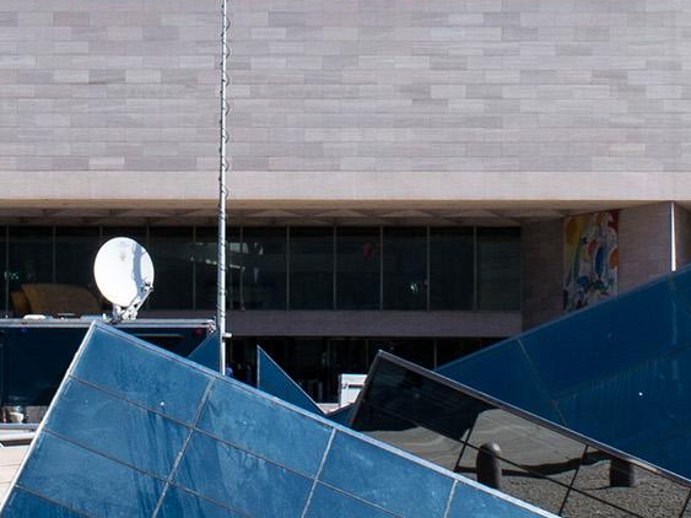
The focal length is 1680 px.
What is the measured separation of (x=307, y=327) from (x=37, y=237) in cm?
806

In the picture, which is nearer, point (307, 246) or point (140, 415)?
point (140, 415)

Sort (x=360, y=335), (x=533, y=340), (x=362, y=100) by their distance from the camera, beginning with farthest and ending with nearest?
1. (x=360, y=335)
2. (x=362, y=100)
3. (x=533, y=340)

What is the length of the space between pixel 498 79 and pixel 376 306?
457 inches

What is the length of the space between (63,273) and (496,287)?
12243mm

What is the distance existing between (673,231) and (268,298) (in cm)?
1361

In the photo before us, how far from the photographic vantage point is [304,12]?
124 feet

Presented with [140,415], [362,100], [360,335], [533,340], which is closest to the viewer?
[140,415]

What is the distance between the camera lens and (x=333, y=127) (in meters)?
37.8

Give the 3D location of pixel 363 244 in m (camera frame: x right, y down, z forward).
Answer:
(0.49, -0.40, 47.80)

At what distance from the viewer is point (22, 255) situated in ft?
155

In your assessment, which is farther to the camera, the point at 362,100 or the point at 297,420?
the point at 362,100

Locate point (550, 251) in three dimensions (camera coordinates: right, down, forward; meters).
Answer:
(5.42, -0.21, 45.24)

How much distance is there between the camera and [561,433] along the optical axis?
12.2 metres

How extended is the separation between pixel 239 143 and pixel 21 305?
7042mm

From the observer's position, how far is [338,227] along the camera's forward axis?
1870 inches

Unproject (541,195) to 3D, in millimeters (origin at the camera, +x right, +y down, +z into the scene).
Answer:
(4351, -1407, 37889)

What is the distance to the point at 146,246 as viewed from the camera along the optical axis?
47.2 metres

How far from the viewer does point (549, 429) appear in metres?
12.2

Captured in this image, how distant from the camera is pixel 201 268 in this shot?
156 ft

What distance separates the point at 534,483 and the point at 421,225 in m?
34.4

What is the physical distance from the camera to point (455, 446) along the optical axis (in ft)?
43.1
